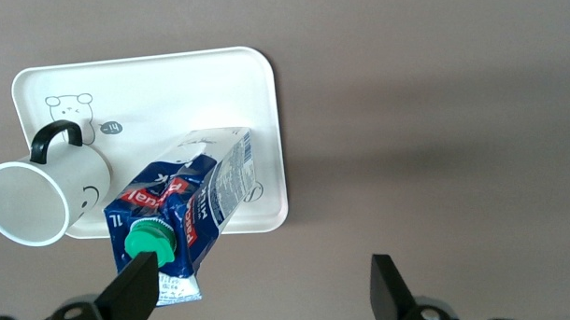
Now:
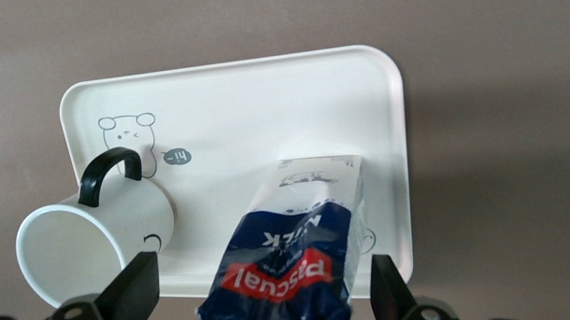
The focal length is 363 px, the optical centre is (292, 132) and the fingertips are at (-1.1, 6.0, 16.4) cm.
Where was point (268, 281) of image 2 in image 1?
[151, 198]
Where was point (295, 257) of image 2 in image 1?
[169, 184]
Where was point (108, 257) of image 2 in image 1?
[55, 202]
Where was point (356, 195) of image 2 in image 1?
[234, 153]
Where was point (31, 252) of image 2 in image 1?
out of view
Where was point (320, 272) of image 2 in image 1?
[176, 188]
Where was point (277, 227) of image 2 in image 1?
[168, 170]
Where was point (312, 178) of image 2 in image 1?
[199, 141]
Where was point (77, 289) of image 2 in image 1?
[31, 227]
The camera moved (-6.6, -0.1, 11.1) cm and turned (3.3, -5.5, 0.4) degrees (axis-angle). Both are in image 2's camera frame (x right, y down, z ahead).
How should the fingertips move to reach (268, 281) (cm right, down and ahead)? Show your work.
Same point in image 1: (151, 198)
Lens distortion: small
Without the rotation = (151, 198) rotated by (-3.3, 5.5, -0.4) degrees = (189, 218)
Shift in x = 189 - 268 = -79 px
Pixels from centre = 189 - 292 = -103 px
Depth = (focal length · move right - pixels from centre · move ahead) / shift = (363 · (-6.6) - (-103) · 11.1) / (-79) = (-2395.8 - (-1143.3)) / (-79) = -1252.5 / (-79) = 15.9 cm
Right of the camera = (x - centre x) · depth / focal length = (268 - 292) · 15.9 / 363 = -1.1 cm
Down from the camera = (y - centre y) · depth / focal length = (281 - 132) · 15.9 / 363 = 6.5 cm
From the fingertips = (right, down, depth) - fingertips = (-1.1, 6.5, 15.9) - (-1.1, 6.0, 16.4) = (0.0, 0.5, -0.5) cm
Would closing now pinch that exact spot? yes
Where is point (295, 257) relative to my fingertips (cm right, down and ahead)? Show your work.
Same point in image 1: (169, 184)
Lens distortion: small
Without the rotation = (169, 184) rotated by (-3.3, 5.5, -0.4) degrees = (206, 205)
Shift in x = 206 - 295 = -89 px
Pixels from centre = 206 - 292 = -86 px
Depth = (focal length · move right - pixels from centre · move ahead) / shift = (363 · (-6.6) - (-86) · 11.1) / (-89) = (-2395.8 - (-954.6)) / (-89) = -1441.2 / (-89) = 16.2 cm
Right of the camera = (x - centre x) · depth / focal length = (295 - 292) · 16.2 / 363 = 0.1 cm
Down from the camera = (y - centre y) · depth / focal length = (257 - 132) · 16.2 / 363 = 5.6 cm
From the fingertips = (right, down, depth) - fingertips = (0.1, 5.6, 16.2) - (-1.1, 6.0, 16.4) = (1.2, -0.4, -0.2) cm
Would closing now pinch that exact spot? yes
